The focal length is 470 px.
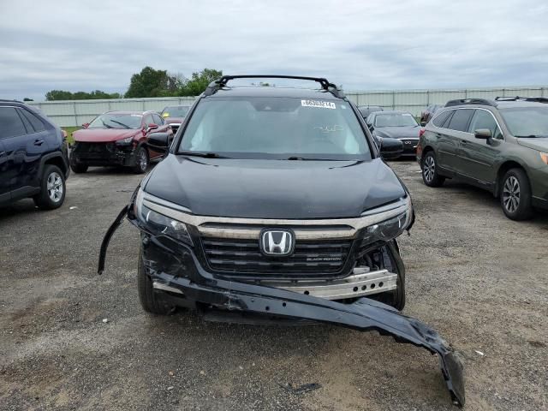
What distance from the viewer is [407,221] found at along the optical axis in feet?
10.2

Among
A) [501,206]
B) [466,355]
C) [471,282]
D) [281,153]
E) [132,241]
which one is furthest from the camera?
[501,206]

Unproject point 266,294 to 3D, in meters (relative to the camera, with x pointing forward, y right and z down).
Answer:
(2.62, -0.04, 0.49)

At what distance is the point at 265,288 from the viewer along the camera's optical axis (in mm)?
2662

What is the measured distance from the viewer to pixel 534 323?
365 centimetres

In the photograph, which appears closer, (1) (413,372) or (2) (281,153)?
(1) (413,372)

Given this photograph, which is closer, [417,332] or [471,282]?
[417,332]

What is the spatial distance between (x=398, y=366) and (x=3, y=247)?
484cm

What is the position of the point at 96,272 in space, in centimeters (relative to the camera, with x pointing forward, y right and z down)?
(473, -177, 67)

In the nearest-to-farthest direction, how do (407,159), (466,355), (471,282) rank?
(466,355) < (471,282) < (407,159)

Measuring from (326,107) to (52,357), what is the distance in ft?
9.95

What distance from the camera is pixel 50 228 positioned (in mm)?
6566

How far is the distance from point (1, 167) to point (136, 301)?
362 centimetres

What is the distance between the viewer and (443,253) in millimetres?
5379

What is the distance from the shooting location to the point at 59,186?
787cm

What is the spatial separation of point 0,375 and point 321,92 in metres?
3.71

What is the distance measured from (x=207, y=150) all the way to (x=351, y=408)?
2222 mm

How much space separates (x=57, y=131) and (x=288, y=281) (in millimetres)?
6510

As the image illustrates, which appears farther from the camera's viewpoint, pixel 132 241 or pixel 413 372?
pixel 132 241

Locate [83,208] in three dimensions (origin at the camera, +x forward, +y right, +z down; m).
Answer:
(7.85, -3.16, 0.05)

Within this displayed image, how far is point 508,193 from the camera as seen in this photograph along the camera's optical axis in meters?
7.08

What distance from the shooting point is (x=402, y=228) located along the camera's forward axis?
3.07 meters

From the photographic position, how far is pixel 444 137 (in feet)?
29.7
